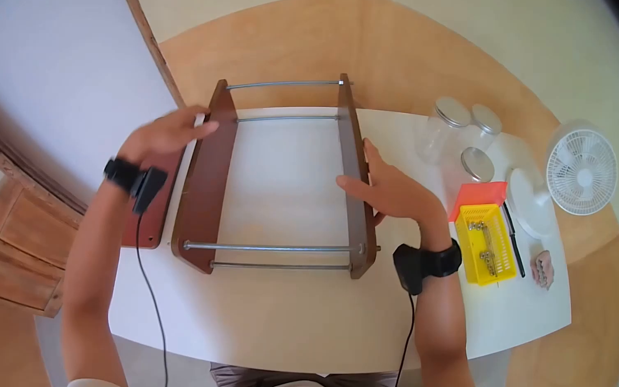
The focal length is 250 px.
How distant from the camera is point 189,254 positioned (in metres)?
0.406

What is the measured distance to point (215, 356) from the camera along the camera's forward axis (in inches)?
14.44

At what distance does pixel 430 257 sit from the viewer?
287 mm

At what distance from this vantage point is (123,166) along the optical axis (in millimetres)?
258

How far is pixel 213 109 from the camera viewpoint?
0.450m

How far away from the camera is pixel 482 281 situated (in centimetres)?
40.0

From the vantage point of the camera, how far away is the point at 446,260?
0.279m

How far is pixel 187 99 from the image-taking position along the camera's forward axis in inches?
40.16

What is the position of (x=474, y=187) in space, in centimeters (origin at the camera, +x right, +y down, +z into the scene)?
(33.1, -2.1, 43.2)

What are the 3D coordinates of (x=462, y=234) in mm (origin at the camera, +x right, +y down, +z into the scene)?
(306, 71, 436)

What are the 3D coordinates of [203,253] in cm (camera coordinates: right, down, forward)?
(-19.4, 10.8, 42.6)

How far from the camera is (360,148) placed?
386mm
